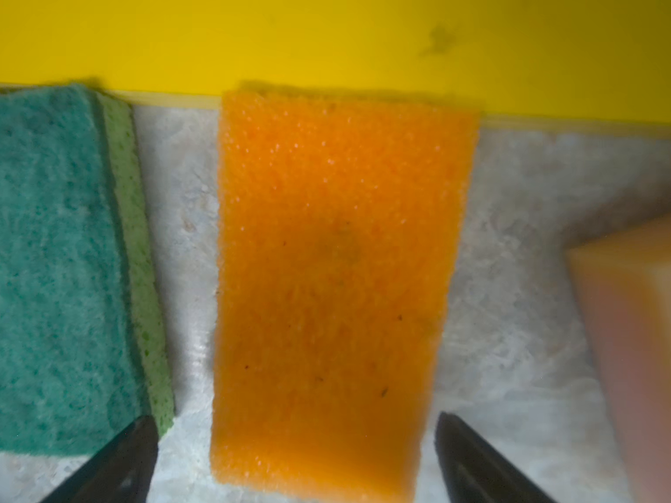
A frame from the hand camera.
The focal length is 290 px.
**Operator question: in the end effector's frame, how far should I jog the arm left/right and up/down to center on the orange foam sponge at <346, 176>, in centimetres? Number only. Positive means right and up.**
1.5, 7.1

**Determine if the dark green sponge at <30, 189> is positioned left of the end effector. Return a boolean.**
True

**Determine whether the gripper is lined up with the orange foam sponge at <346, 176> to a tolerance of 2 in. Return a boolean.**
False

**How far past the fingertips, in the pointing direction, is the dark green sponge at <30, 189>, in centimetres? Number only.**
3.1

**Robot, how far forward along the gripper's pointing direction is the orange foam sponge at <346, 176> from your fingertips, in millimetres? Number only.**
20

